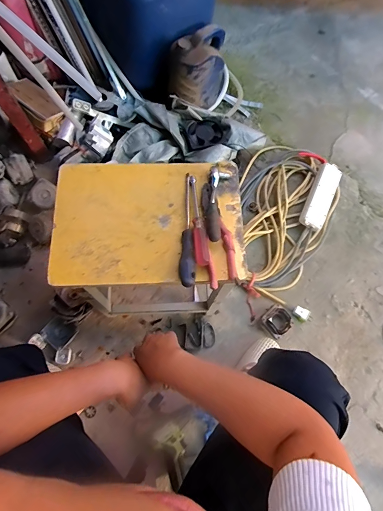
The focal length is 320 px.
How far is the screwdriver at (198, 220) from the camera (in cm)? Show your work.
Opposite edges: (192, 176), (203, 266)
Actual span parallel to the image plane ≈ 16.1 cm
Apparent span = √((203 − 192)² + (266 − 176)²) = 91 px
Depth = focal length × actual span ÷ apparent span = 320 × 16.1 ÷ 91 = 56.6 cm
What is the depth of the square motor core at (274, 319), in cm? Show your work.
Opposite edges: (286, 308), (264, 331)
Actual span parallel to the image plane ≈ 9.3 cm
Apparent span = √((286 − 264)² + (331 − 308)²) = 32 px
Depth = focal length × actual span ÷ apparent span = 320 × 9.3 ÷ 32 = 93.0 cm
